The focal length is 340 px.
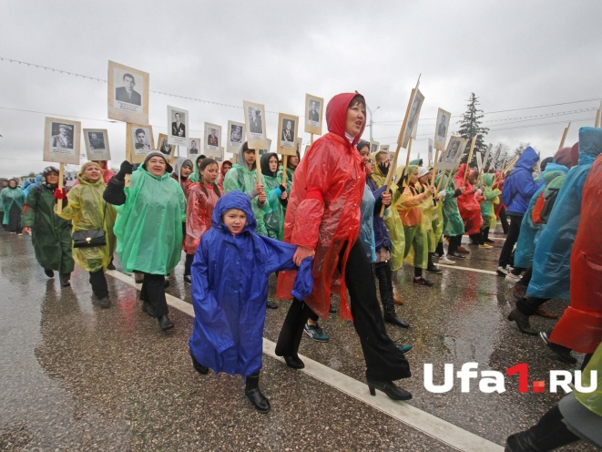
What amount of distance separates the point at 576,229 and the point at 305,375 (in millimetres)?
2392

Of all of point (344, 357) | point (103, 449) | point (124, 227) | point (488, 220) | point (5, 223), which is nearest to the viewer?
point (103, 449)

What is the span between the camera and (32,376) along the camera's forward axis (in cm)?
242

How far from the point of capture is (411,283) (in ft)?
16.2

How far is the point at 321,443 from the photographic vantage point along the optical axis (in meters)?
1.79

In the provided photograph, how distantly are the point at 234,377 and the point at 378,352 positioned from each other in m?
1.08

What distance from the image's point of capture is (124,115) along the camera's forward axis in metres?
3.50

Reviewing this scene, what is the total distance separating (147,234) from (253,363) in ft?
6.43

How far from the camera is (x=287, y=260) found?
2.22m

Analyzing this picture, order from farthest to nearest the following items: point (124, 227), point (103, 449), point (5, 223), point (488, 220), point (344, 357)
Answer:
point (5, 223), point (488, 220), point (124, 227), point (344, 357), point (103, 449)

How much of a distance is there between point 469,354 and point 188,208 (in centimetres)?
336

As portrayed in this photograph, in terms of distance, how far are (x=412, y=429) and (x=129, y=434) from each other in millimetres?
1570

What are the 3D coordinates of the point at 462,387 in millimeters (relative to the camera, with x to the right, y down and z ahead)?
(1094, 1100, 2331)

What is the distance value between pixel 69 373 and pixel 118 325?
2.96ft

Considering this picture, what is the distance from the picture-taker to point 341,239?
2171mm

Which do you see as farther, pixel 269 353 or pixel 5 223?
pixel 5 223

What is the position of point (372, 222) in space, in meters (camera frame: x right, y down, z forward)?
(0.62, -0.03, 3.00)

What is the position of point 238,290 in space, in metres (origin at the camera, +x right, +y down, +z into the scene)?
(-0.41, 0.41, 2.14)

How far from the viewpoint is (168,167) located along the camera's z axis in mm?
3822

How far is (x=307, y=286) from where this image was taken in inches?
83.4

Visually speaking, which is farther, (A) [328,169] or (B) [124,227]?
(B) [124,227]

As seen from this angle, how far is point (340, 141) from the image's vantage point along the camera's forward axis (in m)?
2.20

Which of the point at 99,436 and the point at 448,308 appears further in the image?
the point at 448,308
